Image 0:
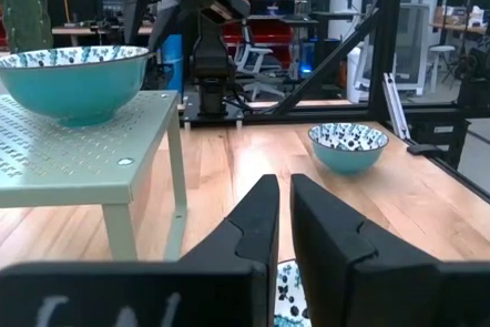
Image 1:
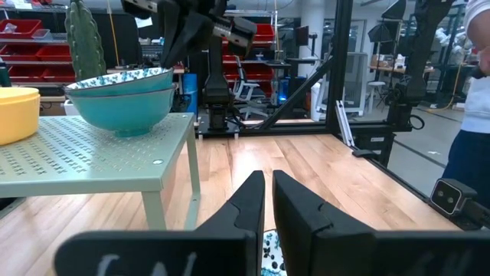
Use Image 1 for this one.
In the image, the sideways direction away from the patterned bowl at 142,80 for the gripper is right.
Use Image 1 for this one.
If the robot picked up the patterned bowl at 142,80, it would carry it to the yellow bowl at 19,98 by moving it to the left in the frame.
